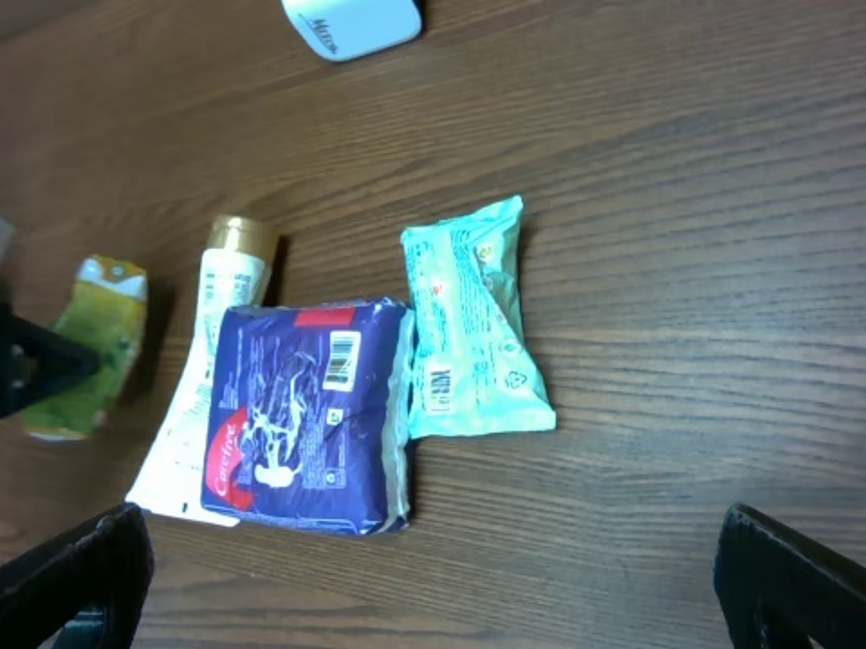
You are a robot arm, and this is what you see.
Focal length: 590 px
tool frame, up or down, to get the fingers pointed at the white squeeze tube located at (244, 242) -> Down.
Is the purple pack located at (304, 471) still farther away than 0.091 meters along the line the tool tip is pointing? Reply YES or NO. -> YES.
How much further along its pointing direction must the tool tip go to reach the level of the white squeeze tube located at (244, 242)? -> 0.313 meters.
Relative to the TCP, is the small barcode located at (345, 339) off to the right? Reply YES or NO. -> NO.
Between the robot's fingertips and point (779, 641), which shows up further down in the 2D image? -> Point (779, 641).
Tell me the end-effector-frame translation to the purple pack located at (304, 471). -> Left: 0.069 meters, then down: 0.133 meters, then forward: 0.181 meters.
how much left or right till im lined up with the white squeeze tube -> Left: 0.128 meters.
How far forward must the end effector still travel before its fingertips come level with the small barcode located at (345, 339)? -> 0.217 meters.
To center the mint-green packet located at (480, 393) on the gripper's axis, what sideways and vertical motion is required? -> Right: 0.027 meters, then down: 0.097 meters.
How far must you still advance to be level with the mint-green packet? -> 0.202 meters.
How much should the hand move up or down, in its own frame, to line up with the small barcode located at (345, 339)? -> Down: 0.072 meters.
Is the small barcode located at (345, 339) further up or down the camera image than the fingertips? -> Up.
